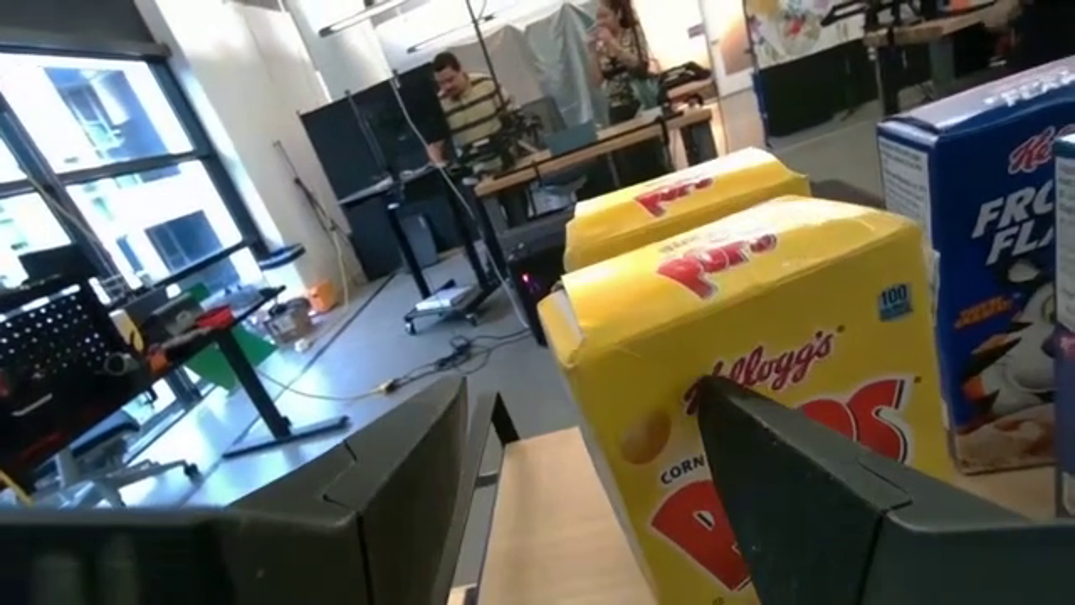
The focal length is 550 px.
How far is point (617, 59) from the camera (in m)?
2.918
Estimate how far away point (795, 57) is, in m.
4.192
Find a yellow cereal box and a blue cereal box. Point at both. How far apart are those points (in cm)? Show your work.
Yellow cereal box: at (775, 301), depth ≈ 10.4 cm
Blue cereal box: at (964, 148), depth ≈ 14.8 cm
Offset in the image plane ≈ 8.3 cm
Depth offset = 14.8 - 10.4 = 4.4 cm
Straight-line distance = √(offset in the image plane² + depth offset²) = √(8.3² + 4.4²) = 9.4 cm
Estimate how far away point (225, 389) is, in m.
3.737
